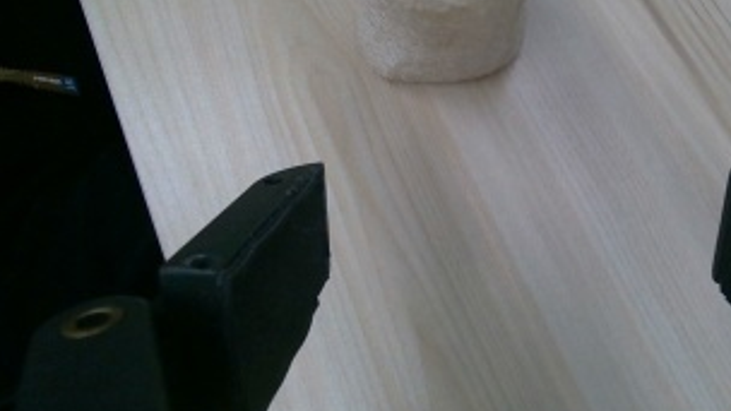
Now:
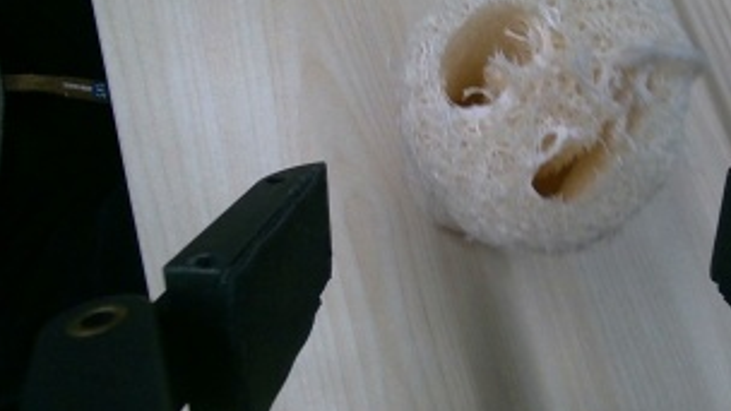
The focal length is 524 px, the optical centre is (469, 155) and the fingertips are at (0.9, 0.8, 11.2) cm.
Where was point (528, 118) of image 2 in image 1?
out of view
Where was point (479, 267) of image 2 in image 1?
[435, 110]
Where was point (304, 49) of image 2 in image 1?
out of view
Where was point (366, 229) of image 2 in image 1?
[331, 96]
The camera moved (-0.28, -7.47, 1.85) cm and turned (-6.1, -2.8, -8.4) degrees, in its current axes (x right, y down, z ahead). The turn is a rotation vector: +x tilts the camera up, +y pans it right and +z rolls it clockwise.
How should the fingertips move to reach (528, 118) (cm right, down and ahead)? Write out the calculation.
In image 1: out of view, so can't triangulate
Depth ≈ 10.9 cm
Right of the camera = (x - centre x) · depth / focal length = (528 - 469) · 10.9 / 524 = 1.2 cm
Down from the camera = (y - centre y) · depth / focal length = (118 - 155) · 10.9 / 524 = -0.8 cm
Offset = (right, down, depth) - fingertips = (1.2, -0.8, 10.9) - (0.9, 0.8, 11.2) = (0.3, -1.6, -0.3) cm
If I closed now, would that point be between the fingertips? maybe
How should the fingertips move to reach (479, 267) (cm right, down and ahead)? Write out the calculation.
In image 1: (435, 110)
Lens distortion: small
Without the rotation = (435, 110) rotated by (6.1, 2.8, 8.4) degrees = (471, 51)
Shift in y = 51 - 267 = -216 px
Pixels from centre = 51 - 155 = -104 px
Depth = (focal length · move down - pixels from centre · move ahead) / shift = (524 · (-7.47) - (-104) · 1.85) / (-216) = (-3914.28 - (-192.4)) / (-216) = -3721.88 / (-216) = 17.2 cm
Right of the camera = (x - centre x) · depth / focal length = (479 - 469) · 17.2 / 524 = 0.3 cm
Down from the camera = (y - centre y) · depth / focal length = (267 - 155) · 17.2 / 524 = 3.7 cm
Offset = (right, down, depth) - fingertips = (0.3, 3.7, 17.2) - (0.9, 0.8, 11.2) = (-0.6, 2.9, 6.0) cm
If I closed now, would that point be between the fingertips? no
